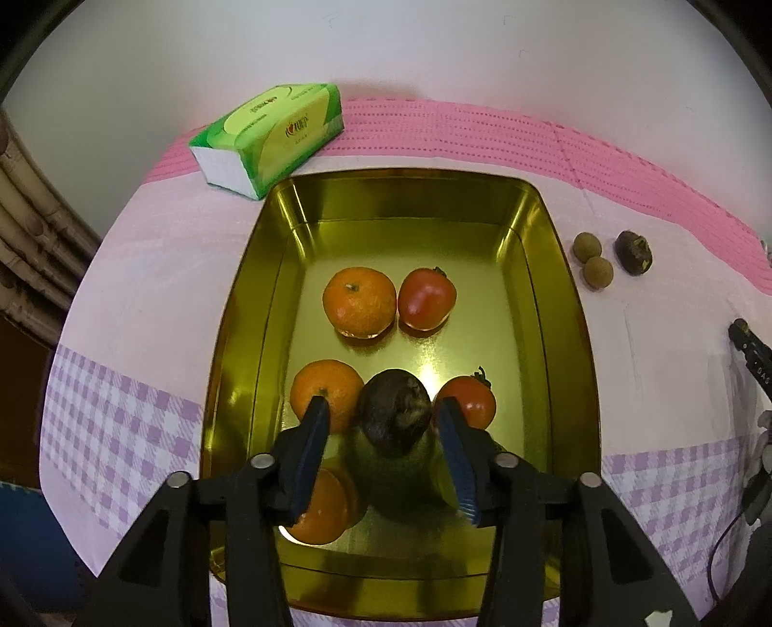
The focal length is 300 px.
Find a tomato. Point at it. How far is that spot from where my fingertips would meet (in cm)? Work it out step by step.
Where the fingertips would meet: pixel (383, 404), depth ~ 13.1 cm
Tomato: pixel (427, 293), depth ~ 15.4 cm
Ahead = object depth - fingertip depth = 15.4 - 13.1 = 2.3 cm
Right of the fingertips ~ 2.3 cm
Down from the fingertips ~ -5.3 cm
Total distance = sqrt(ahead**2 + right**2 + down**2) = sqrt(2.3**2 + 2.3**2 + (-5.3)**2) = 6.2 cm
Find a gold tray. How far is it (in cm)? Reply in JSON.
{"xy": [414, 560], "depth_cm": 12.1}
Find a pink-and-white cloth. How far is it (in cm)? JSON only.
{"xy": [138, 338], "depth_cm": 18.2}
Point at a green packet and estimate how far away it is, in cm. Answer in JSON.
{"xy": [255, 144], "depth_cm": 19.0}
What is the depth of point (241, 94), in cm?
29.7
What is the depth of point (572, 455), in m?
0.12
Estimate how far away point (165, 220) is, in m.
0.24
